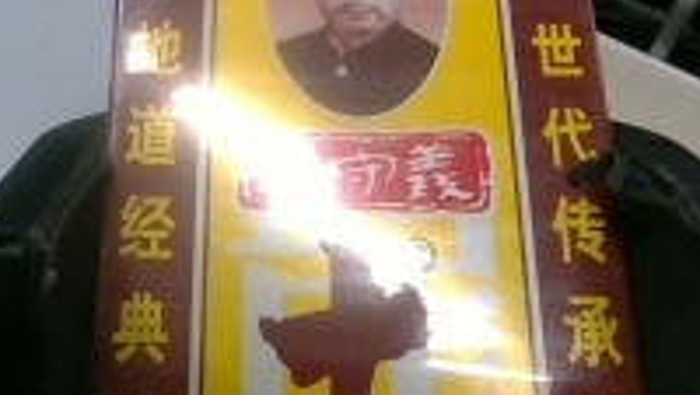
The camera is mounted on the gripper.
For this image, determine the depth of the packet at (344, 225). [inches] Return JSON.
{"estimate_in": 3.0}

I'd like to know which is nearer the camera: the spot at pixel (386, 68) or the spot at pixel (673, 40). Return JSON.
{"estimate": "spot at pixel (386, 68)"}

Please tell me the depth of the spot at pixel (449, 176) as seen from the camera. [inches] Return JSON.
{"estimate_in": 3.1}

Please tell me the depth of the spot at pixel (194, 267) as seen from the camera. [inches] Return JSON.
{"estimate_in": 2.9}

Could you estimate how far the spot at pixel (358, 12) is from the camera in inches? Return JSON.
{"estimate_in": 3.2}

In this picture, how far from the camera is the spot at pixel (246, 239) in inches? Return JSON.
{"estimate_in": 3.0}

Estimate depth: the spot at pixel (498, 232). [inches] Return JSON.
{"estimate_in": 3.1}

